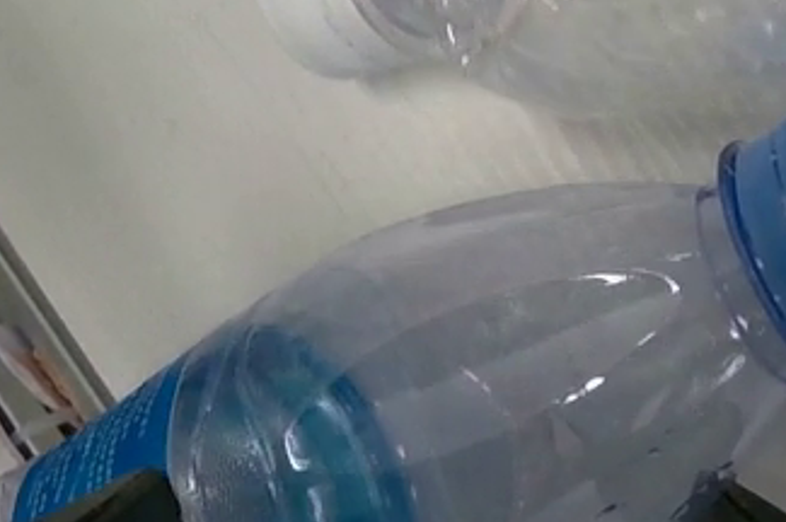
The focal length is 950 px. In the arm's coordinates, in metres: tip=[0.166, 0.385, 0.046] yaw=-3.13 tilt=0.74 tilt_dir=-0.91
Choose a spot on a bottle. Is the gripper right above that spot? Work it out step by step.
Bottle: at (441, 438)
Where the gripper would land: (432, 496)
Gap right in the image: about 0.011 m
Gap up in the image: about 0.017 m
Image right, in the arm's axes = (cos(yaw), sin(yaw)) = (cos(-3.13), sin(-3.13)) = (-1.000, -0.012)
Image up, in the arm's axes = (-sin(yaw), cos(yaw)) = (0.012, -1.000)
Move = gap right * image right + gap up * image up = 0.011 * (-1.000, -0.012) + 0.017 * (0.012, -1.000) = (-0.011, -0.017) m
Goal = tip + move = (0.166, 0.385) + (-0.011, -0.017) = (0.155, 0.368) m
Distance to move = sqrt((-0.011)^2 + (-0.017)^2) = 0.02025 m
Lined up (within 0.02 m)? 0.02025 >= 0.02, so no
